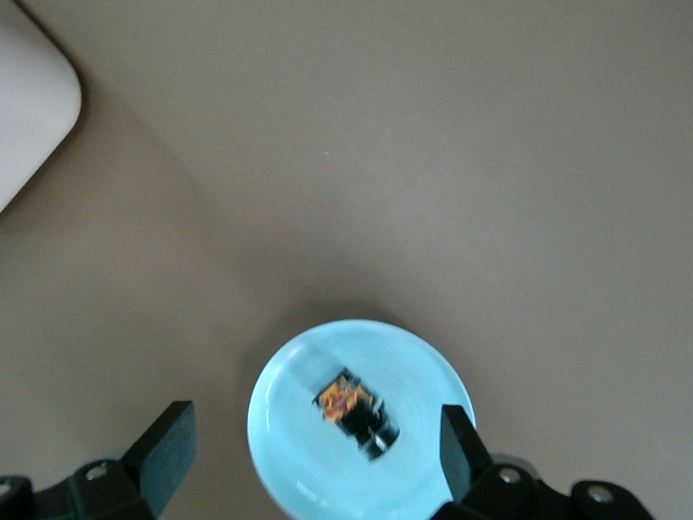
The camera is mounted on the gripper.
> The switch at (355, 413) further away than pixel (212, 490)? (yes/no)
No
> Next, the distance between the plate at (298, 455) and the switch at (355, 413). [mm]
72 millimeters
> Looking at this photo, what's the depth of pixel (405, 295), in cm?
34.1 centimeters
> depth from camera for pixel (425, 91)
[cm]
33.0 centimeters
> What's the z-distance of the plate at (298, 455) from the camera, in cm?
34.6 centimeters
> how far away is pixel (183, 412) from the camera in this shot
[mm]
137 millimeters
